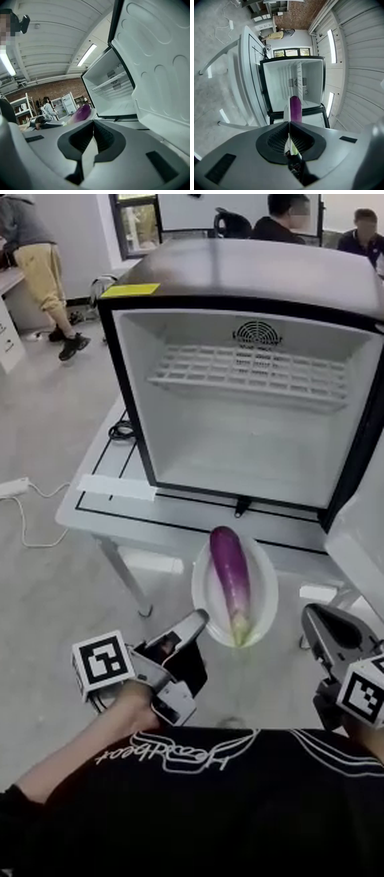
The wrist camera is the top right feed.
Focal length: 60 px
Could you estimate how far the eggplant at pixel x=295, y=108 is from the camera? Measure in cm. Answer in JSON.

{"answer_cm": 16.3}

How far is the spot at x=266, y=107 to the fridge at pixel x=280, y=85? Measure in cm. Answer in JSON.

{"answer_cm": 27.1}

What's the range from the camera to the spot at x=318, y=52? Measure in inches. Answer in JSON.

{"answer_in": 98.0}

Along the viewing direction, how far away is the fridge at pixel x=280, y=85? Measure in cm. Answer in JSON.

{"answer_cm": 59.6}

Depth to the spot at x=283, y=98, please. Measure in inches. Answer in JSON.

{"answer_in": 25.5}

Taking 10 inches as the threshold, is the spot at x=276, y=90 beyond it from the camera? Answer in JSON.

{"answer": true}

